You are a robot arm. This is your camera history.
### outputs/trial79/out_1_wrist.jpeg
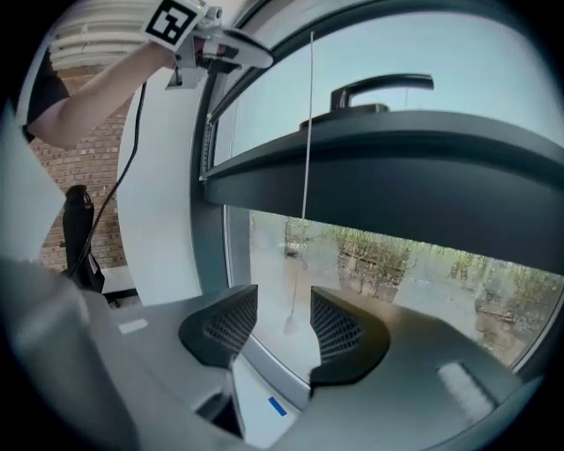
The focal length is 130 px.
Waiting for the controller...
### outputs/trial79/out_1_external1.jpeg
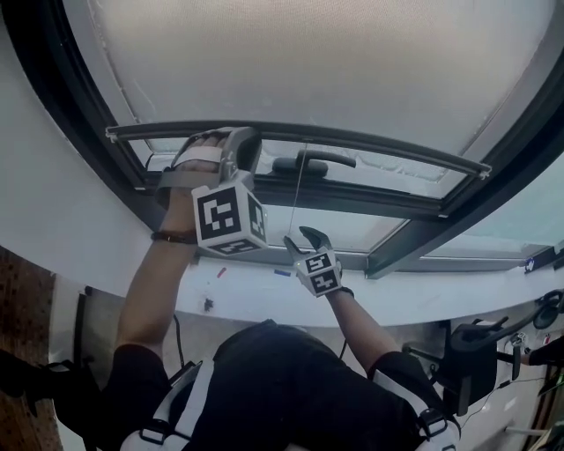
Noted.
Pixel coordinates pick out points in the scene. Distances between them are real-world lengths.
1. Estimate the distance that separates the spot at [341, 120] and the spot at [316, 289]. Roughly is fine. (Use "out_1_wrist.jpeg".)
About 14 centimetres.
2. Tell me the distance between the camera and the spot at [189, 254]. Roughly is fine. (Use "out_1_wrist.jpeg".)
About 42 centimetres.
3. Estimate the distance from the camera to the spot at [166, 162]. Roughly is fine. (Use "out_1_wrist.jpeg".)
About 32 centimetres.
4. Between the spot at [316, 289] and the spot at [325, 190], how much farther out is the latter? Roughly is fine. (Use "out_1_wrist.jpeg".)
About 3 centimetres.
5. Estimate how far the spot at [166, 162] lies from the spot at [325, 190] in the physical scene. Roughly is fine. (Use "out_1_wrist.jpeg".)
About 49 centimetres.
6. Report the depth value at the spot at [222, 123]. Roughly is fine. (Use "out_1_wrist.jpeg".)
About 35 centimetres.
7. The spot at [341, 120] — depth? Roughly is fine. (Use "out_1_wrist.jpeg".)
About 10 centimetres.
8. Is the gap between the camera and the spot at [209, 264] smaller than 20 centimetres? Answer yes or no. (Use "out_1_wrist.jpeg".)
No.
